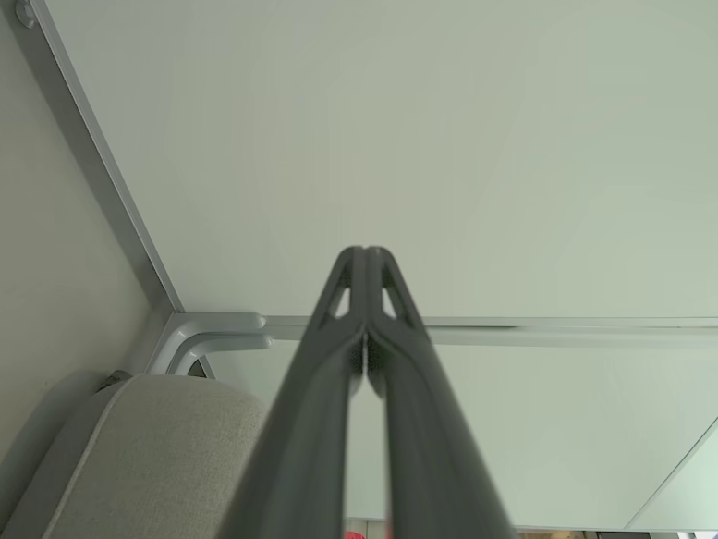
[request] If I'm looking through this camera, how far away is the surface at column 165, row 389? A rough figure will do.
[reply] Approximately 63 cm.
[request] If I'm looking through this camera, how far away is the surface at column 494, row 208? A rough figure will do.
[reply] Approximately 67 cm.
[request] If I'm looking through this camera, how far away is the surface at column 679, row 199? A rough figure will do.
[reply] Approximately 63 cm.
